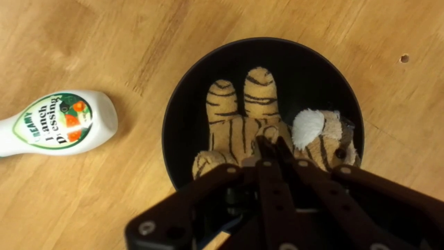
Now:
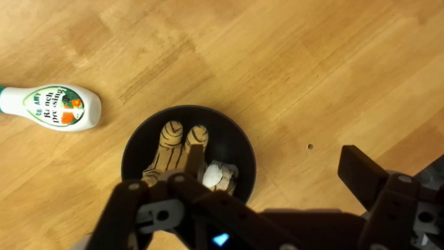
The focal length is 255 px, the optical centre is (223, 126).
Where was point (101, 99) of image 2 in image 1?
[112, 99]
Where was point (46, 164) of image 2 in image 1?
[75, 209]
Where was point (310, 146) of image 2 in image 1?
[404, 58]
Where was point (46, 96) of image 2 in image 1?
[39, 113]
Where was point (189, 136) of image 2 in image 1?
[247, 87]
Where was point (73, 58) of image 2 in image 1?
[61, 61]
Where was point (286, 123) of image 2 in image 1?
[359, 40]
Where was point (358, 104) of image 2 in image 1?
out of view
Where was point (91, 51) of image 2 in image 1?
[80, 44]
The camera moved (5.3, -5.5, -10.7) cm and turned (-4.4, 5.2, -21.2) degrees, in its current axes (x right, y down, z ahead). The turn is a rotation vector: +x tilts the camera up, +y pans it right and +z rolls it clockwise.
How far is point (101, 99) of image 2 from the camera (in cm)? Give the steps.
Same point in image 1: (112, 99)
Lens distortion: small
Without the rotation = (112, 99) rotated by (4.4, -5.2, 21.2) degrees = (104, 33)
Parallax in y = 33 - 99 = -66 px
Pixels from centre = 33 - 126 = -93 px
Depth = (focal length * move down - pixels from centre * move ahead) / parallax = (255 * (-5.5) - (-93) * (-10.7)) / (-66) = (-1402.5 - 995.1) / (-66) = -2397.6 / (-66) = 36.3 cm
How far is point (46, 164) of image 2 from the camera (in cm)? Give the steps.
Same point in image 1: (75, 209)
Lens distortion: small
Without the rotation = (75, 209) rotated by (4.4, -5.2, 21.2) degrees = (27, 127)
Parallax in y = 127 - 164 = -37 px
Pixels from centre = 127 - 126 = 1 px
Depth = (focal length * move down - pixels from centre * move ahead) / parallax = (255 * (-5.5) - 1 * (-10.7)) / (-37) = (-1402.5 - (-10.7)) / (-37) = -1391.8 / (-37) = 37.6 cm
